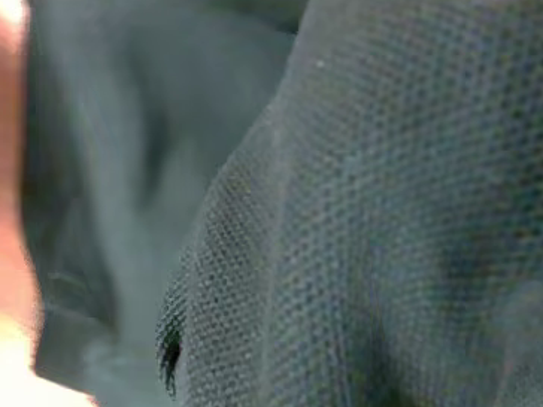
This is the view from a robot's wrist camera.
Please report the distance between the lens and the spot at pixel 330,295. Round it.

Depth: 6 cm.

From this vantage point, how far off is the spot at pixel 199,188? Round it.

The depth is 19 cm.

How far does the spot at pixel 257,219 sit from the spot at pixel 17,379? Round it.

About 22 cm.

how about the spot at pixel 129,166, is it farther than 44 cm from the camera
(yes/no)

No

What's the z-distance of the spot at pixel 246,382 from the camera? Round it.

It's about 6 cm away.

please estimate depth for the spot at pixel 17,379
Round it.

The camera is 23 cm from the spot at pixel 17,379.

